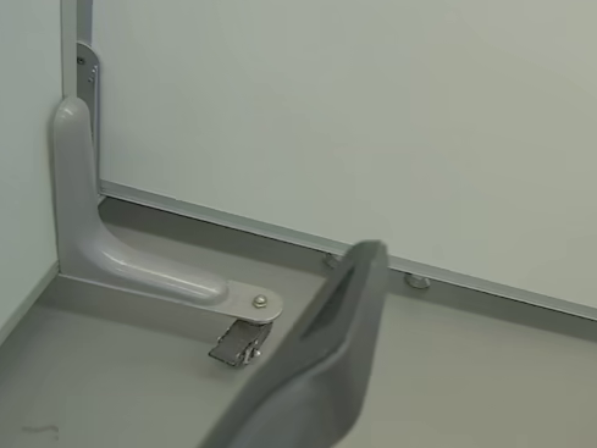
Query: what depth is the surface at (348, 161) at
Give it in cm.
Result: roughly 67.4 cm
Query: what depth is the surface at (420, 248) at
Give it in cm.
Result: roughly 72.7 cm
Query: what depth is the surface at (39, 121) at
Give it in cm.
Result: roughly 53.3 cm
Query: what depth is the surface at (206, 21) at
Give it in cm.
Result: roughly 61.4 cm
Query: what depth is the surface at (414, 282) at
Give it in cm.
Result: roughly 82.5 cm
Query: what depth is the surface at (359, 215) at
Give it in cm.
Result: roughly 71.4 cm
